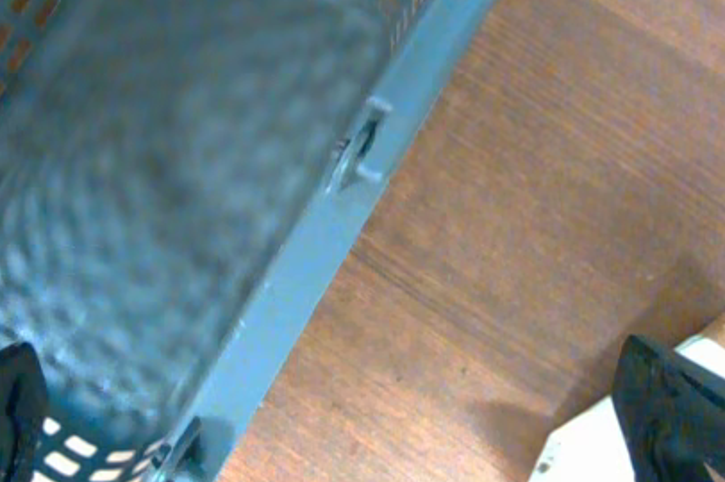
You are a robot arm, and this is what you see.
The Euclidean distance from the gripper fingertips to the basket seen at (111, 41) is thirty-nine centimetres.
